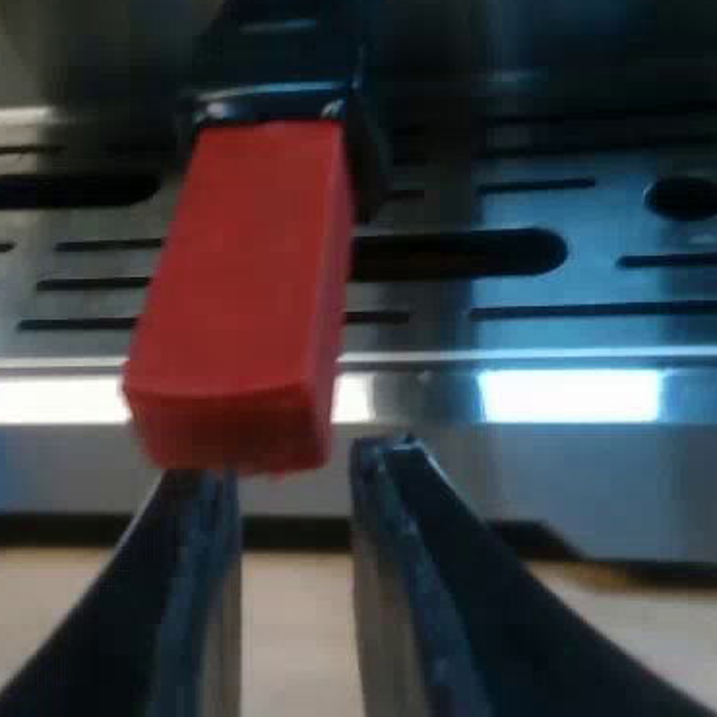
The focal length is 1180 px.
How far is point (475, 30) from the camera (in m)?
0.330
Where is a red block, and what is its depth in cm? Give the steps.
Position in the image: (229, 369)
Endpoints: (151, 284), (344, 305)
Size in pixels = sqrt((344 - 151)**2 + (305 - 284)**2) = 194 px
Physical size ~ 2.2 cm
Distance from the camera = focal length * physical size / size in pixels = 1180 * 2.2 / 194 = 13.4 cm
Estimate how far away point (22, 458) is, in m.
0.276
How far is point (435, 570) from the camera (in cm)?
9.1
